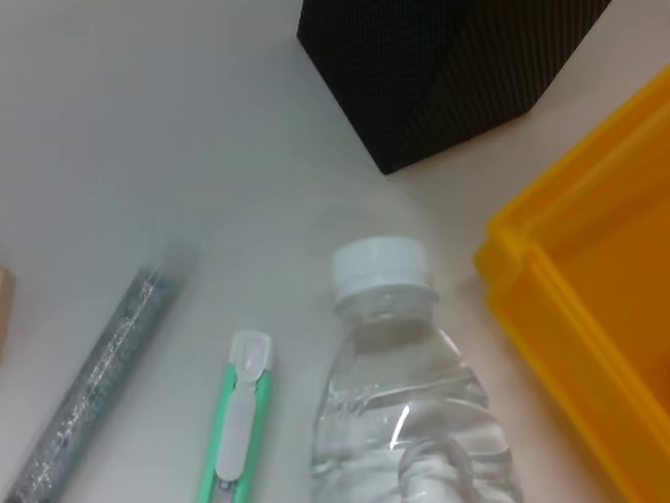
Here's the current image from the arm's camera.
Input: Camera-to-pen holder at (458,21) range in centimetres? Roughly is fine. Format: JSON
Output: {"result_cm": 22}
Input: In three-dimensional space, how far apart are the pen holder at (458,21) and the surface at (465,497) in centimetres? Roughly is fine. Format: JSON
Output: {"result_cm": 13}
Input: Say which is more distant from the camera: the surface at (572,76) or the surface at (370,434). Format: JSON
Output: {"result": "surface at (572,76)"}
Input: Tell me which of the surface at (388,68) and the surface at (506,156) sits nearer to the lens. Format: JSON
Output: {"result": "surface at (388,68)"}
